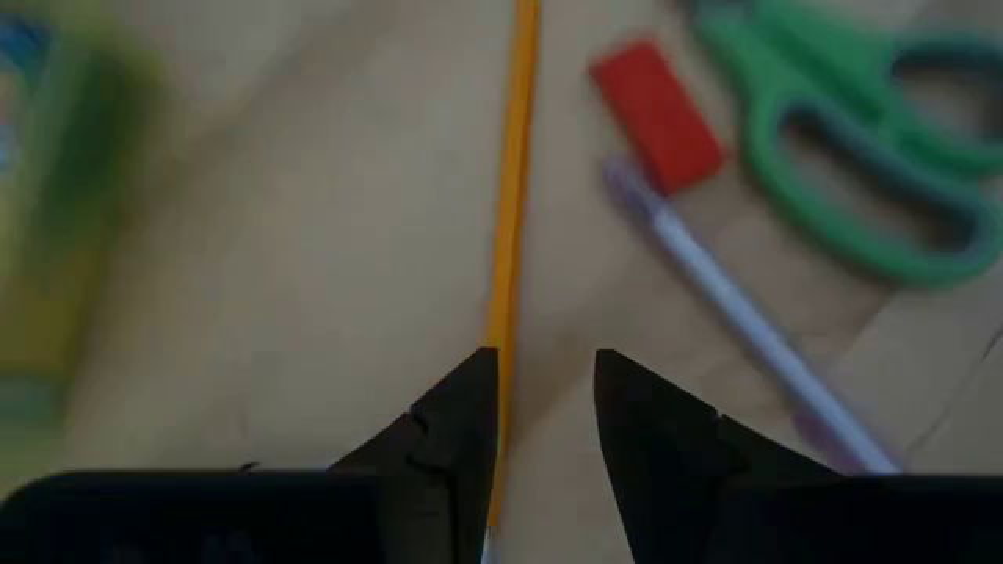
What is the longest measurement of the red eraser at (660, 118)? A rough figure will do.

Around 5 cm

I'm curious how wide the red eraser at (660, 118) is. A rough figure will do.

Around 2 cm

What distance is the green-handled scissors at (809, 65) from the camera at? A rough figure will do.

Around 15 cm

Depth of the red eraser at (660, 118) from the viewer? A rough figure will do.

Around 15 cm

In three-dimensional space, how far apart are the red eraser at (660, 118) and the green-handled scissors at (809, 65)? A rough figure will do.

Around 5 cm

